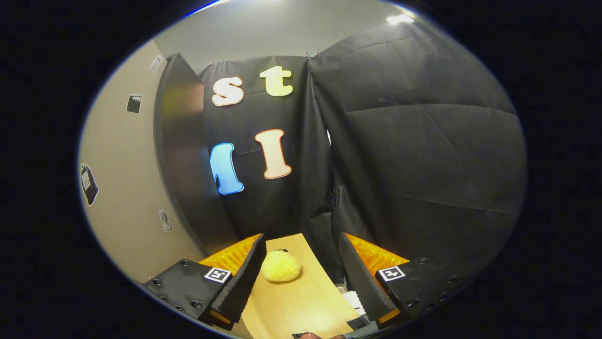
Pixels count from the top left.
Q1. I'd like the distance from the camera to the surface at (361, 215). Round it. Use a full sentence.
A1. The estimated depth of the surface at (361, 215) from the camera is 29 in.

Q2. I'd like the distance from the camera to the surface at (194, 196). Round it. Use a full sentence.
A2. The estimated depth of the surface at (194, 196) from the camera is 13 in.

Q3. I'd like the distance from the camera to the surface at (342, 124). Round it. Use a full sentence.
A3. The estimated depth of the surface at (342, 124) from the camera is 28 in.

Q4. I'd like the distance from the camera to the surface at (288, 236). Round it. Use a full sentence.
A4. The estimated depth of the surface at (288, 236) from the camera is 33 in.

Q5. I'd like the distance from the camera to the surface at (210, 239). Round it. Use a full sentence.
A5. The estimated depth of the surface at (210, 239) from the camera is 13 in.

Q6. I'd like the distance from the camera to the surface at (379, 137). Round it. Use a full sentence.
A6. The estimated depth of the surface at (379, 137) from the camera is 22 in.

